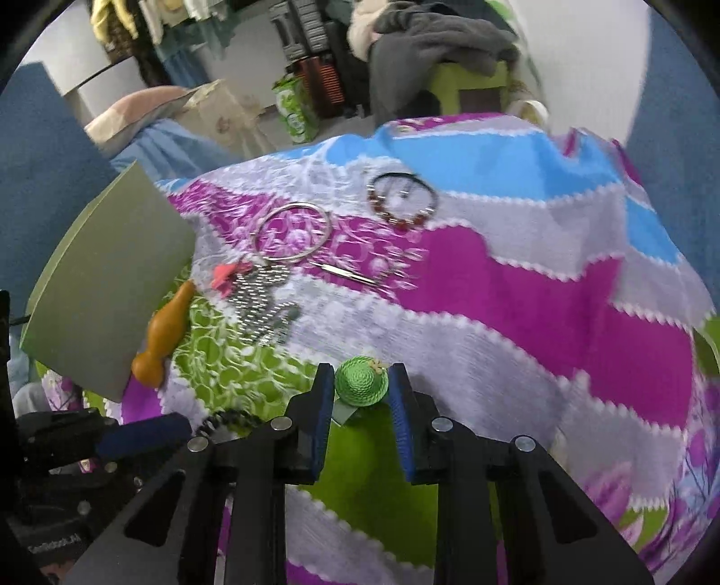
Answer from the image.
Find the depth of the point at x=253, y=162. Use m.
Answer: 0.278 m
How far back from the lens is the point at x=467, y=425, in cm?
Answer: 9.9 cm
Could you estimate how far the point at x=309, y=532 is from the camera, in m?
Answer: 0.095 m
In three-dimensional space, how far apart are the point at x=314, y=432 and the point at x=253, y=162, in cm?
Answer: 30.5 cm
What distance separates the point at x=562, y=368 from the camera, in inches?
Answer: 4.2 in
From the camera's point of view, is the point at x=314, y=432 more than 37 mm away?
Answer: yes
